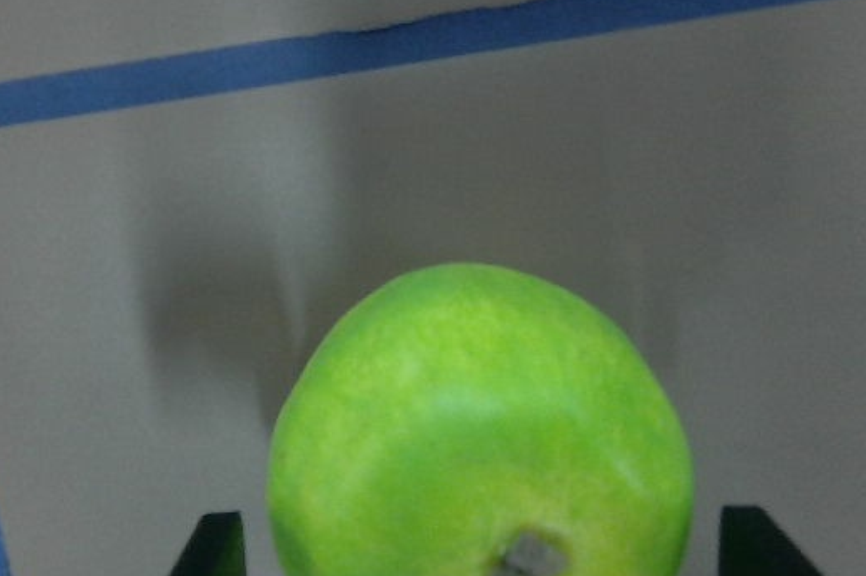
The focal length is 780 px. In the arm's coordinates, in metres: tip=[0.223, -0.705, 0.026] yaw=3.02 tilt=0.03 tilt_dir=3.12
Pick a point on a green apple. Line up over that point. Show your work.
Green apple: pixel (481, 478)
Where the gripper would land: (476, 526)
Offset right in the picture: about -0.003 m
Offset up in the picture: about 0.026 m
Picture right, in the arm's axes = (cos(yaw), sin(yaw)) = (cos(3.02), sin(3.02)) = (-0.993, 0.121)
Picture up, in the arm's axes = (-sin(yaw), cos(yaw)) = (-0.121, -0.993)
Move = offset right * picture right + offset up * picture up = -0.003 * (-0.993, 0.121) + 0.026 * (-0.121, -0.993) = (0.000, -0.026) m
Goal = tip + move = (0.223, -0.705) + (0.000, -0.026) = (0.223, -0.731) m
Length of the move = sqrt(0.000^2 + (-0.026)^2) = 0.026 m
Lined up already (within 0.02 m)? 0.026 >= 0.02, so no
